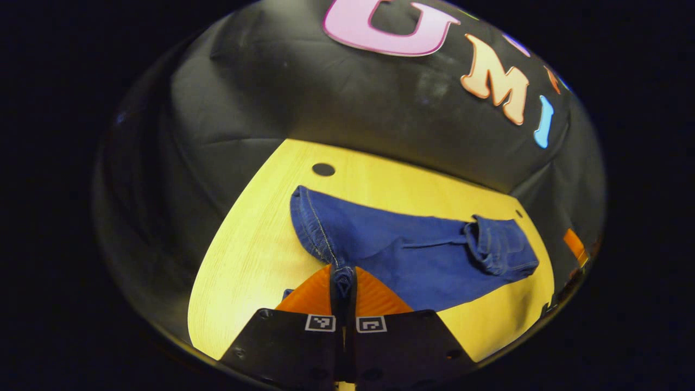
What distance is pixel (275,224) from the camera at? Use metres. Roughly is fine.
0.25

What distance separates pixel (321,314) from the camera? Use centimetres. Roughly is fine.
7

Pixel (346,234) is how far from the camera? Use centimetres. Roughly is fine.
24

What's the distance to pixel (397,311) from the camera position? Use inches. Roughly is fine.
3

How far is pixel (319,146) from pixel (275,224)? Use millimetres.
306

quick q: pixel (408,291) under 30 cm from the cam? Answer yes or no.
yes

